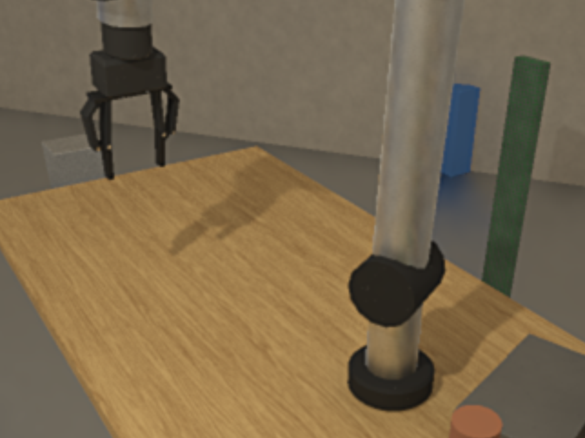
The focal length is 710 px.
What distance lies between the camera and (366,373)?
34.37 inches

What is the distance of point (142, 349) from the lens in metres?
0.987

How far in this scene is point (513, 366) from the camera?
87.7 cm

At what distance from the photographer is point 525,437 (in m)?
0.759

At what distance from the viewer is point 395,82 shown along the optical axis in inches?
28.17

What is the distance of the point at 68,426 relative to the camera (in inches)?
67.70
